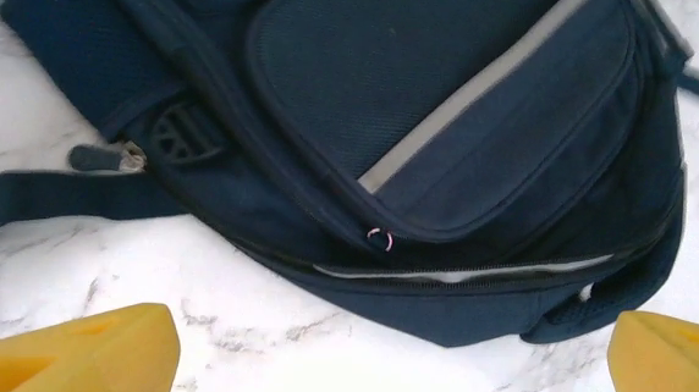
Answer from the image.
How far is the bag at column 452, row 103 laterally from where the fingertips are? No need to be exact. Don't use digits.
Right three centimetres

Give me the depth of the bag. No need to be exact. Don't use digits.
Twenty-five centimetres

